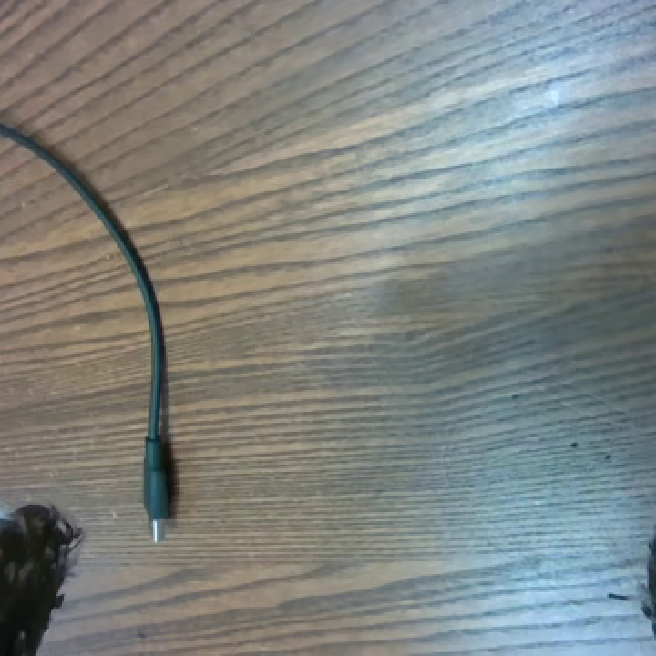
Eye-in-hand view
### How far do I need to slide sideways to line up with the metal-tipped plug at pixel [155, 447]?
left by 9.2 cm

### How much more must the gripper move forward for its fingers to be level with the metal-tipped plug at pixel [155, 447]?
13.7 cm

